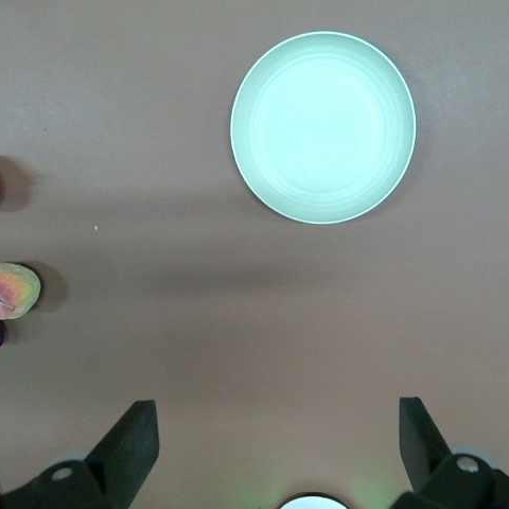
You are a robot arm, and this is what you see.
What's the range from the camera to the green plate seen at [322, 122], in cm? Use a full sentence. The green plate seen at [322, 122] lies at roughly 51.5 centimeters from the camera.
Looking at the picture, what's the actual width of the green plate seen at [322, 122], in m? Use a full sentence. The real width of the green plate seen at [322, 122] is roughly 0.228 meters.
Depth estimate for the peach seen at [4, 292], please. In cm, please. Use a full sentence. The distance between the lens and the peach seen at [4, 292] is 55.3 centimeters.
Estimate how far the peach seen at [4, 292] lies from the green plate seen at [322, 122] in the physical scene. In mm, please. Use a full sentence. Taking depth into account, the green plate seen at [322, 122] and the peach seen at [4, 292] are 484 millimeters apart.
